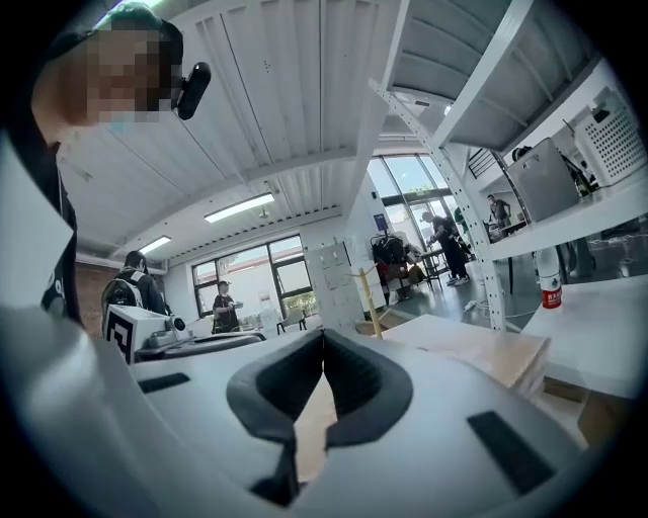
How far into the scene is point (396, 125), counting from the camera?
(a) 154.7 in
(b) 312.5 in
a
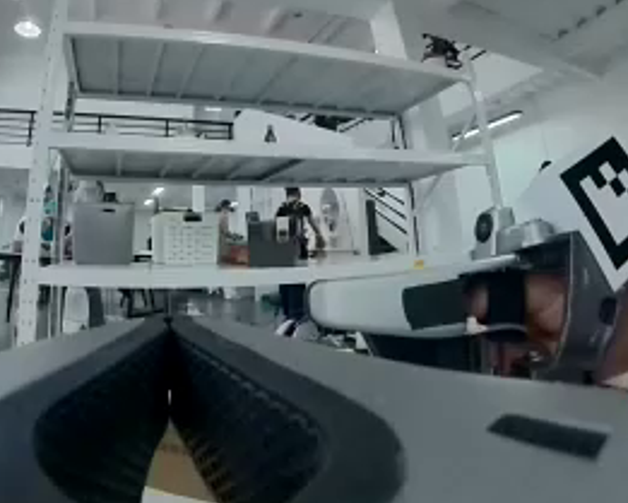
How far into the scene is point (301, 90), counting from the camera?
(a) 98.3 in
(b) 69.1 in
b
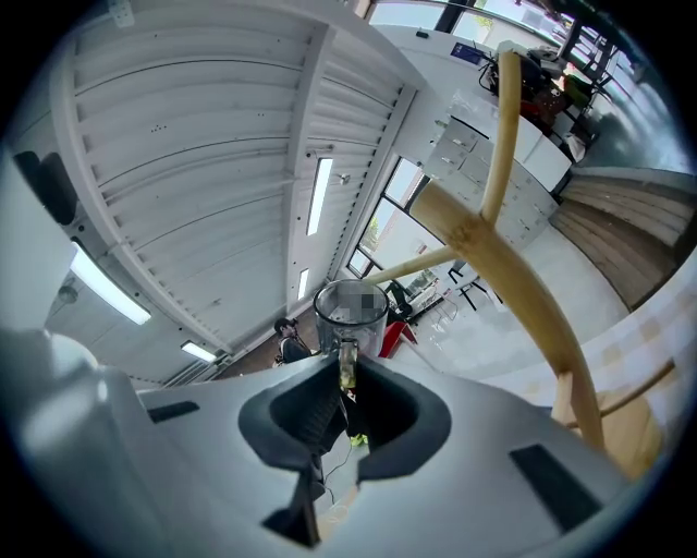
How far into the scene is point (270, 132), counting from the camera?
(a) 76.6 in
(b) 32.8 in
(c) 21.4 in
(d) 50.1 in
d
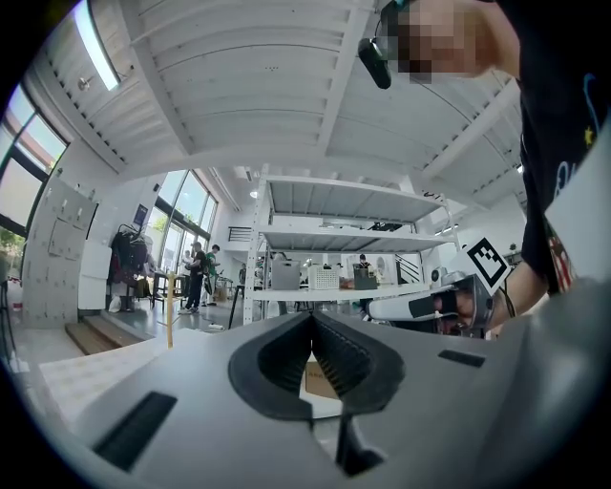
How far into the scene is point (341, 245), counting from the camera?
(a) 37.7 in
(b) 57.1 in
b
